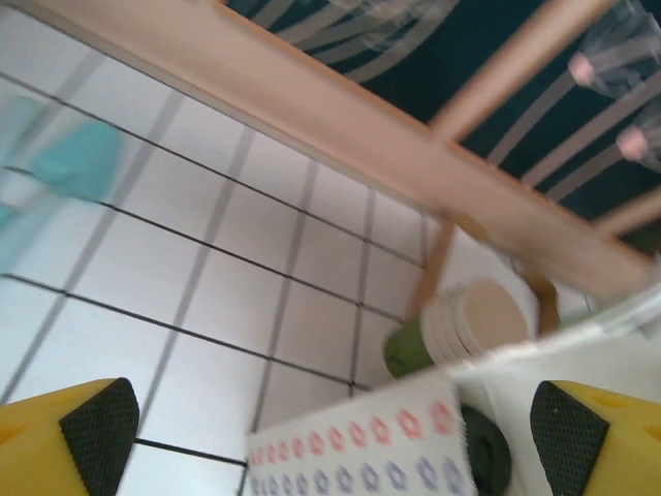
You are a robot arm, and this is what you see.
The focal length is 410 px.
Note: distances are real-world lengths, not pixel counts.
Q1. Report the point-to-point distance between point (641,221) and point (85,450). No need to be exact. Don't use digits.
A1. eighty-one centimetres

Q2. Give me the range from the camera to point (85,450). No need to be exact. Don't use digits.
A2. eight centimetres

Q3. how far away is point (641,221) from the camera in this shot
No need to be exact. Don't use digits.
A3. sixty-six centimetres

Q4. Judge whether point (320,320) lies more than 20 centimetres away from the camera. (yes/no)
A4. yes

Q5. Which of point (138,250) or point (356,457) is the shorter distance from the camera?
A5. point (356,457)

